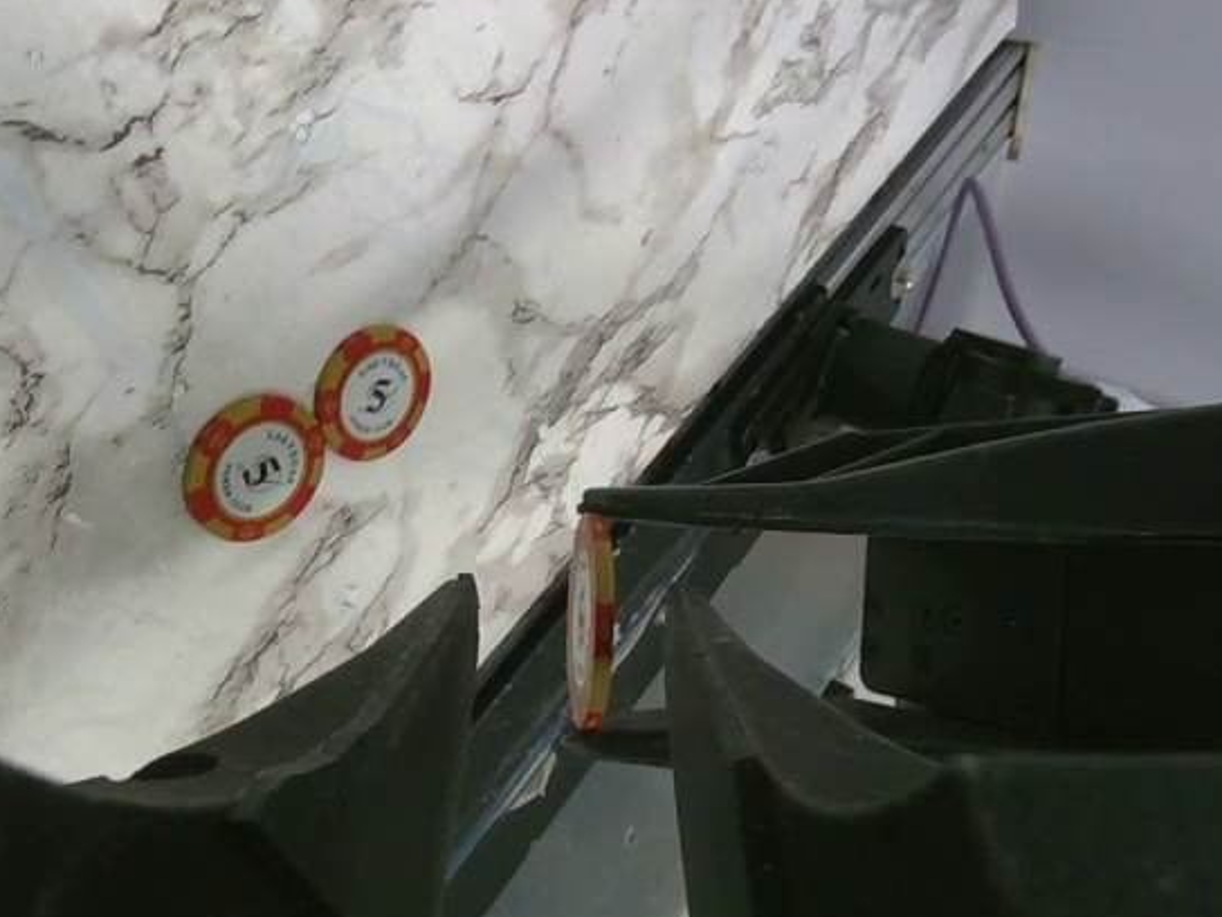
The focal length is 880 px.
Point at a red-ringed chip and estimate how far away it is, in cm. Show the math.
Position in the image: (594, 567)
Endpoints: (590, 515), (590, 729)
Apparent size = 729 - 515 = 214 px
Actual size ~ 3.8 cm
Depth = focal length * actual size / apparent size = 880 * 3.8 / 214 = 15.6 cm
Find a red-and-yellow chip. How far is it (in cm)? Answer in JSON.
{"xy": [254, 461], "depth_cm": 22.4}
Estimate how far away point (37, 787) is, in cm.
3.9
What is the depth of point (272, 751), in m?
0.08
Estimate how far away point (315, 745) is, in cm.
8.1
